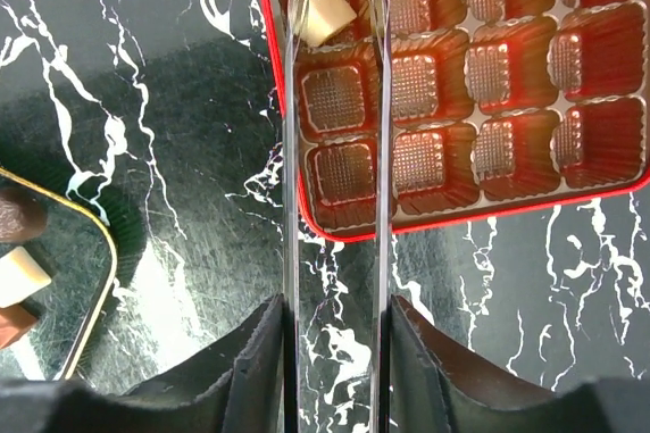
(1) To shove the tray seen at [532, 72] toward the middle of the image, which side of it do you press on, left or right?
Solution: right
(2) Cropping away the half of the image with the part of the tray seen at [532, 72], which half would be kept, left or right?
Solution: left
